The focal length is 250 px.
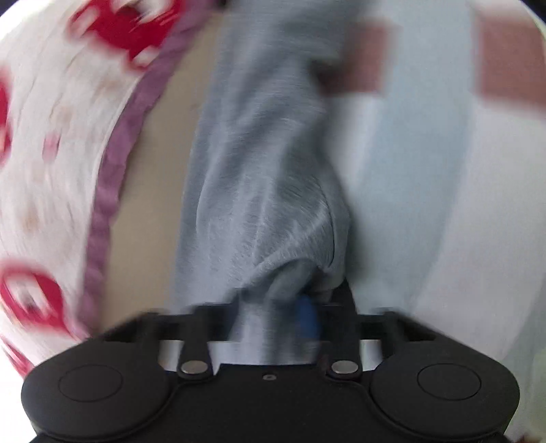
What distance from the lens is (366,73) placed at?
12.9 centimetres

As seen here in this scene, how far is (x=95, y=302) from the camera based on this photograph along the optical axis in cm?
42.2

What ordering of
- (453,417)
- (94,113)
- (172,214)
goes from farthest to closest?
(172,214) → (94,113) → (453,417)

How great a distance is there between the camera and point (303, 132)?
127mm

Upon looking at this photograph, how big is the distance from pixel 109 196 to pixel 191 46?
0.32 meters

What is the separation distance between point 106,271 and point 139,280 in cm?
7.4

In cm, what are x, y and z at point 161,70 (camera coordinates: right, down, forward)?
(-20.0, -29.3, 34.5)

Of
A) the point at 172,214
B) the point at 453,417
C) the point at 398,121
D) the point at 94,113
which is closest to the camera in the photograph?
the point at 453,417

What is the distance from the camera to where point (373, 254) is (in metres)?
0.13

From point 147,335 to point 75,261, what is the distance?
1.527 feet

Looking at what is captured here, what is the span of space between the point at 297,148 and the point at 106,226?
42.6 centimetres

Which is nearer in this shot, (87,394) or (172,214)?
(87,394)

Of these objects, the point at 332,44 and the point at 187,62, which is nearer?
the point at 332,44

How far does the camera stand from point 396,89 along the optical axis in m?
0.11

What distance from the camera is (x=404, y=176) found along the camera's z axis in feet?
0.37

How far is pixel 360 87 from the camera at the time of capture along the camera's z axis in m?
0.14

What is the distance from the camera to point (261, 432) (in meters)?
0.04

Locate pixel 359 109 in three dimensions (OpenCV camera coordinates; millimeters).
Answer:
(52, -78, 137)

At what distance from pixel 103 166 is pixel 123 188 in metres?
0.07

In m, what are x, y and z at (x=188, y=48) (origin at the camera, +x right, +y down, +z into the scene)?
(-0.161, -0.351, 0.357)

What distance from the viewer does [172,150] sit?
41.7 centimetres

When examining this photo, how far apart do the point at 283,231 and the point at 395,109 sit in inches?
3.60

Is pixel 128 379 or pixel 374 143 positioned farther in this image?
pixel 374 143
